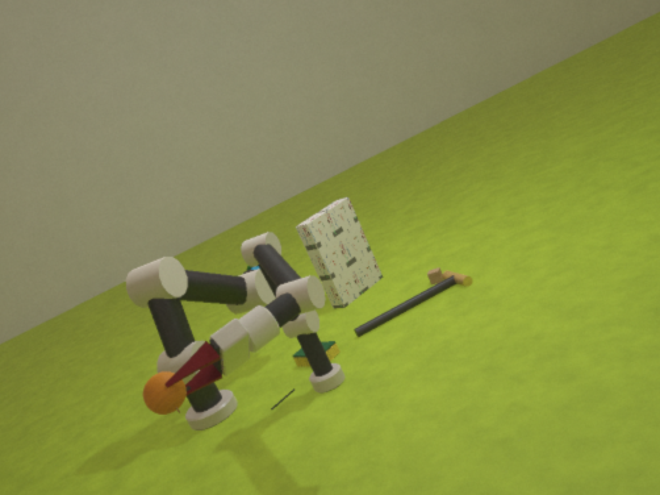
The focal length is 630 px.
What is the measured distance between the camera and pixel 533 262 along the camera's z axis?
5.303 ft

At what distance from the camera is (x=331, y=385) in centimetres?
138.9

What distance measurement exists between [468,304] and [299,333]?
428 mm

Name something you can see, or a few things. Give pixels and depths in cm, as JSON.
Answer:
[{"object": "box", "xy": [339, 253], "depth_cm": 190.3}, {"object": "hammer", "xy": [414, 302], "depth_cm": 165.0}]

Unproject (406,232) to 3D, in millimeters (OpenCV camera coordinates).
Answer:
(284, -54, 2410)

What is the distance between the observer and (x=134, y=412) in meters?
1.792

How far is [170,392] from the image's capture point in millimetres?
943

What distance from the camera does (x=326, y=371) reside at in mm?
1399

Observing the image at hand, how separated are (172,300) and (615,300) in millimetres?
940

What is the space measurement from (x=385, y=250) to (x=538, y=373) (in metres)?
1.197

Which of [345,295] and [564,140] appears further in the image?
[564,140]

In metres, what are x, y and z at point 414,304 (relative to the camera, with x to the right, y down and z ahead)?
(0.217, 0.149, 1.651)

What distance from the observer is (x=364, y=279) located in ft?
6.427

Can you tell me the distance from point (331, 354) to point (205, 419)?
1.134ft

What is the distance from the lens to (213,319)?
7.948ft

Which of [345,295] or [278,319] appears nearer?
[278,319]

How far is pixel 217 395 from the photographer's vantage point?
4.939ft
